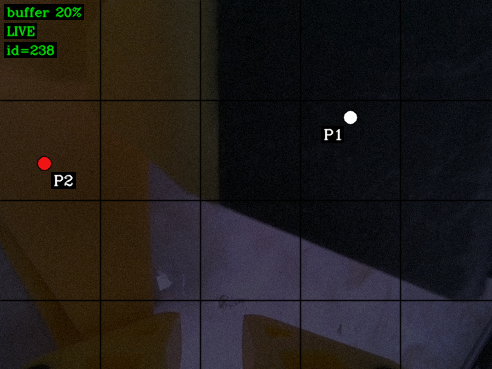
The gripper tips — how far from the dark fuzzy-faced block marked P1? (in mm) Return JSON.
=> {"estimate_mm": 74}
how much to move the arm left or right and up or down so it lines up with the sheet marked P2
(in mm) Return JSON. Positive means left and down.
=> {"left_mm": 38, "down_mm": -45}
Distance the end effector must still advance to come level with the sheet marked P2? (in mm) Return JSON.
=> {"estimate_mm": 5}
